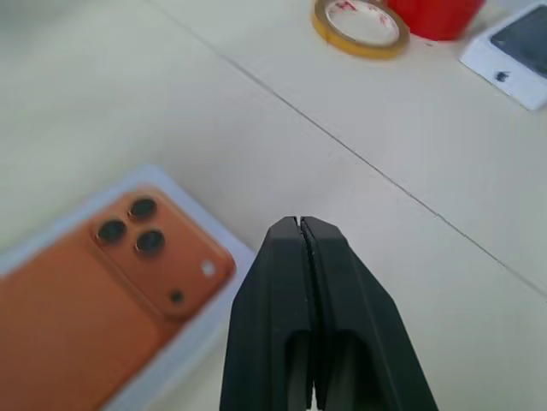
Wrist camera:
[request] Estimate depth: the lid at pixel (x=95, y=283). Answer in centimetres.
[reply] 17 cm.
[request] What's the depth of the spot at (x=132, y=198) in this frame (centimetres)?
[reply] 19 cm.
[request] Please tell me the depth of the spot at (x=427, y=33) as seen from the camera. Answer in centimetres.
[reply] 39 cm.
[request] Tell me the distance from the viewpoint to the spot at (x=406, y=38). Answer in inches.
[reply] 15 in.
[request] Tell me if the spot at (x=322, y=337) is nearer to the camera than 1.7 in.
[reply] No.
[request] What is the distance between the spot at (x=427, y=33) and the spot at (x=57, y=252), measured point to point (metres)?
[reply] 0.43 m.
